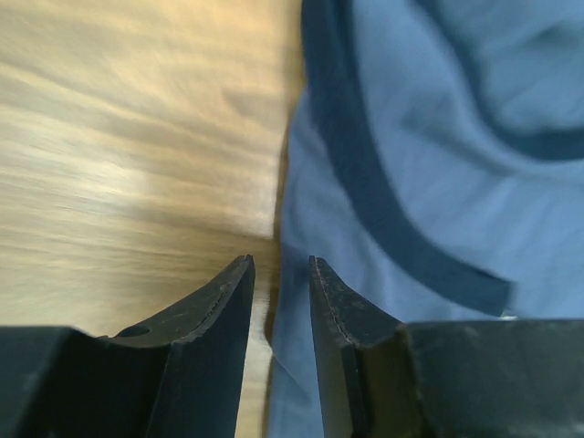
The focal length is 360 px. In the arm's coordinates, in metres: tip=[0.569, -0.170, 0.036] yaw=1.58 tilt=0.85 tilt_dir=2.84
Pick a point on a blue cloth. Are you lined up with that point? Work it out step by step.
Blue cloth: at (434, 182)
Going straight down, the gripper lands at: (274, 258)
Gap right in the image ≈ 0.081 m
Gap up in the image ≈ 0.033 m
Image right, in the arm's axes = (cos(yaw), sin(yaw)) = (cos(1.58), sin(1.58)) = (-0.009, 1.000)
Image up, in the arm's axes = (-sin(yaw), cos(yaw)) = (-1.000, -0.009)
Move = gap right × image right + gap up × image up = 0.081 × (-0.009, 1.000) + 0.033 × (-1.000, -0.009) = (-0.034, 0.081) m
Target = tip + move = (0.569, -0.170) + (-0.034, 0.081) = (0.535, -0.089) m
Distance to move = √((-0.034)² + 0.081²) = 0.088 m
Lined up (within 0.02 m)? 0.088 ≥ 0.02, so no
